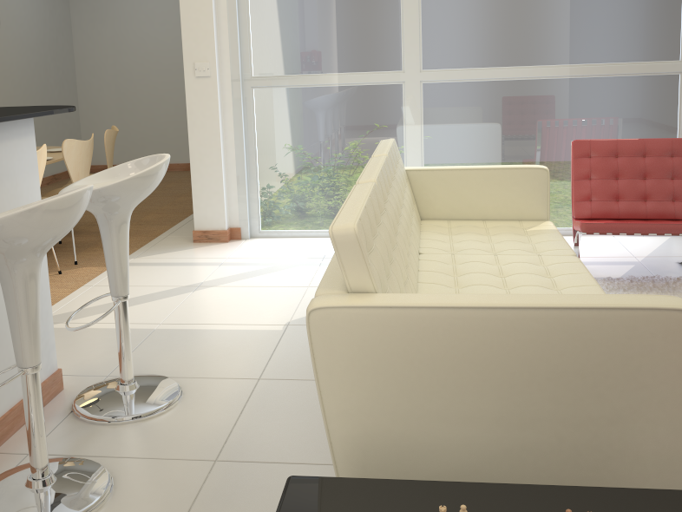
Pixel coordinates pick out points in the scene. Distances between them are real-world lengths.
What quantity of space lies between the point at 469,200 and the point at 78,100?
7450 millimetres

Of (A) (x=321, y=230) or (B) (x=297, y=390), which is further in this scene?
(A) (x=321, y=230)

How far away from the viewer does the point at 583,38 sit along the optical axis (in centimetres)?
549

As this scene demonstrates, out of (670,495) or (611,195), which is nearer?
(670,495)

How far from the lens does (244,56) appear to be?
19.0ft

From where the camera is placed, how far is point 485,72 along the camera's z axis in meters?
5.61

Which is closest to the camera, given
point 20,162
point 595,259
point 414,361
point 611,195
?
point 414,361

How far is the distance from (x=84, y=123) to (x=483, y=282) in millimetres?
8364

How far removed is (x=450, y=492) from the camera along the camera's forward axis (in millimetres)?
1738

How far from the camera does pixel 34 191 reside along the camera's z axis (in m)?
3.10

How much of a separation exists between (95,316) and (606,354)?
3.14 meters

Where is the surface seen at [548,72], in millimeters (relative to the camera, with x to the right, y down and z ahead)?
(1523, -1343, 5563)

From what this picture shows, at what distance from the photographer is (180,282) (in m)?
4.95

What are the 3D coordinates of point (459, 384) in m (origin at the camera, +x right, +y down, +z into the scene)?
(0.30, 0.32, 2.01)

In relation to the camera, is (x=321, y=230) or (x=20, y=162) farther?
(x=321, y=230)

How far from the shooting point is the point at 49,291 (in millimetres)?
3249

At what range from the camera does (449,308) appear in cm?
196

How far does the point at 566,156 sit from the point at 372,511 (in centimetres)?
453

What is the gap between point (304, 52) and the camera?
5.73m

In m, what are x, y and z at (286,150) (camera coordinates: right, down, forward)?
(-0.42, -0.82, 5.94)

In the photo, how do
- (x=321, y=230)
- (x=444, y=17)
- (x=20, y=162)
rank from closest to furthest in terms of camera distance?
1. (x=20, y=162)
2. (x=444, y=17)
3. (x=321, y=230)

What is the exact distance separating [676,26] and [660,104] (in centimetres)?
56

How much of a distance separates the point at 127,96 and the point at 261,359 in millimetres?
7393
